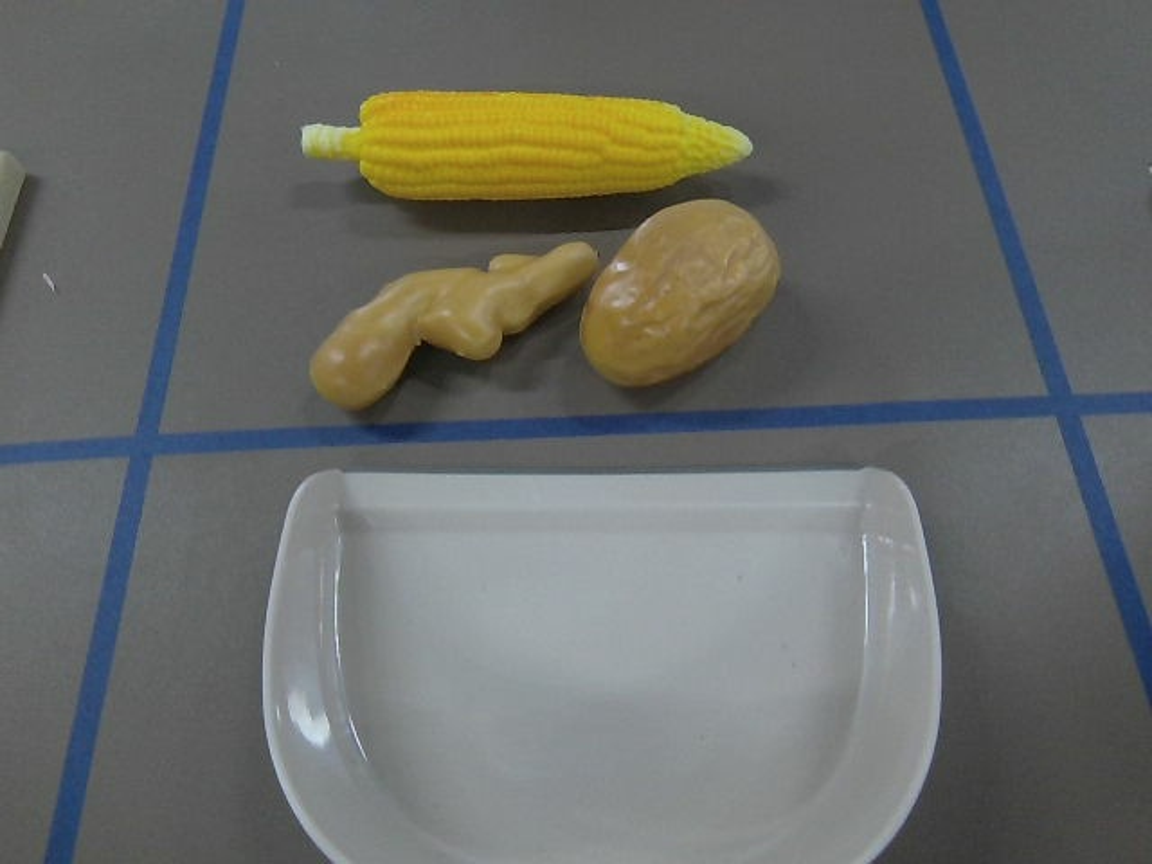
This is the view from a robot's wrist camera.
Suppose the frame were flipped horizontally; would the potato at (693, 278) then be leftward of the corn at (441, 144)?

yes

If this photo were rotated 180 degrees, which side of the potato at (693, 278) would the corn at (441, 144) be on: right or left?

right

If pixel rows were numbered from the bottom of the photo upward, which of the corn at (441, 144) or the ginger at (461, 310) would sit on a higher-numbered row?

the corn

